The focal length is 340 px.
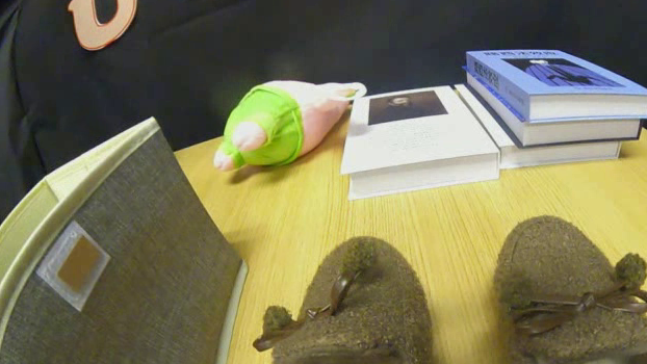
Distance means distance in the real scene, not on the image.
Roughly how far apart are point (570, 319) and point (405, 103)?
16.87 inches

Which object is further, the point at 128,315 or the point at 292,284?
the point at 292,284

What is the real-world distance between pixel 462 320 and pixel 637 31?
0.847m

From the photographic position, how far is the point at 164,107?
78.2cm

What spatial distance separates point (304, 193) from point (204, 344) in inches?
9.07

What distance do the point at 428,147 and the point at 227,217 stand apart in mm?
251

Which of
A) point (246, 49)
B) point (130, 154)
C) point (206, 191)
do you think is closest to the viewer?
point (130, 154)

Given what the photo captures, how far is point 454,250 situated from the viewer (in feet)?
0.809

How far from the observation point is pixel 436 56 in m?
0.645

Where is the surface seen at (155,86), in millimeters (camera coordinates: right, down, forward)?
(-432, -283, 749)

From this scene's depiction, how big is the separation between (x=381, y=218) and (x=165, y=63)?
2.328 ft

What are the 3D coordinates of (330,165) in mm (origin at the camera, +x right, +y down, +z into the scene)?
(8, -24, 439)

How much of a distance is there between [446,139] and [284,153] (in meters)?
0.202

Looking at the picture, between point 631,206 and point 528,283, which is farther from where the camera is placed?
point 631,206

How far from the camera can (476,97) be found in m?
0.436

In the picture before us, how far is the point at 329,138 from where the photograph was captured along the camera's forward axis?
51.1 cm

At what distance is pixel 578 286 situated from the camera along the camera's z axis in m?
0.114

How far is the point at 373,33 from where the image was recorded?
0.640 meters

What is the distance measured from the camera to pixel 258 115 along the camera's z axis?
0.402 m

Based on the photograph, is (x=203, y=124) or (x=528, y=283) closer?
(x=528, y=283)

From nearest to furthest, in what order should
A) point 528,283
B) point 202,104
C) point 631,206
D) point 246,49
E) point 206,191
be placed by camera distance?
point 528,283, point 631,206, point 206,191, point 246,49, point 202,104

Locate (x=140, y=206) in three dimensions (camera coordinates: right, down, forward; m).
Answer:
(-0.112, 0.011, 0.186)

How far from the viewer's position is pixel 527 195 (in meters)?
0.279
